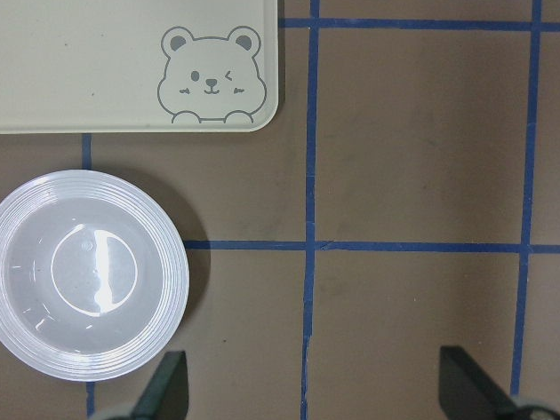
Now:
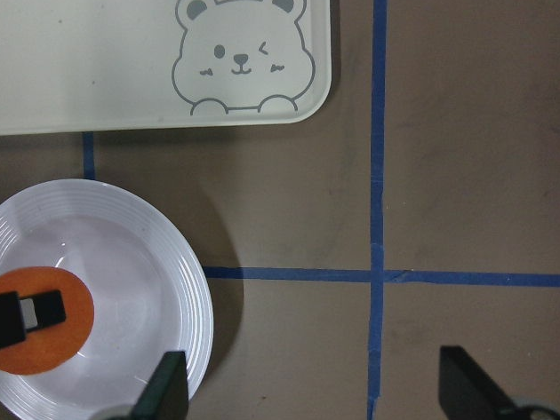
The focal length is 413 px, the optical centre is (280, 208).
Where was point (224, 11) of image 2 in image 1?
[199, 46]
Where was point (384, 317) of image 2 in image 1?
[315, 275]
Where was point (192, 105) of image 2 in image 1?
[173, 115]
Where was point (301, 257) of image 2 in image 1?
[255, 231]
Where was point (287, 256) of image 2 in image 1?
[244, 231]
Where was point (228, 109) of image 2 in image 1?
[200, 119]
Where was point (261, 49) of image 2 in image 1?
[227, 76]
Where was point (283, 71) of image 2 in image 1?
[243, 93]
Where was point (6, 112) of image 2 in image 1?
[17, 114]
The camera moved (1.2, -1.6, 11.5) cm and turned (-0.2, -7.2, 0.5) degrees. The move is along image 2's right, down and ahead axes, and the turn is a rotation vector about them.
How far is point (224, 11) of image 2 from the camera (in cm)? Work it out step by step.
Same point in image 1: (199, 46)
Lens distortion: small
Without the rotation = (199, 46) rotated by (0.2, 7.2, -0.5) degrees = (250, 48)
Disparity in y = 48 − 11 = 37 px
Pixels from centre = 48 − 208 = -160 px
Depth = (focal length × move down − pixels from centre × move ahead) ÷ disparity = (413 × (-1.6) − (-160) × 11.5) ÷ 37 = (-660.8 − (-1840)) ÷ 37 = 1179.2 ÷ 37 = 31.9 cm
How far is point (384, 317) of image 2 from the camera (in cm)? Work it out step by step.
Same point in image 1: (315, 275)
Lens distortion: small
Without the rotation = (315, 275) rotated by (0.2, 7.2, -0.5) degrees = (369, 274)
Disparity in y = 274 − 317 = -43 px
Pixels from centre = 274 − 208 = 66 px
Depth = (focal length × move down − pixels from centre × move ahead) ÷ disparity = (413 × (-1.6) − 66 × 11.5) ÷ (-43) = (-660.8 − 759) ÷ (-43) = -1419.8 ÷ (-43) = 33.0 cm
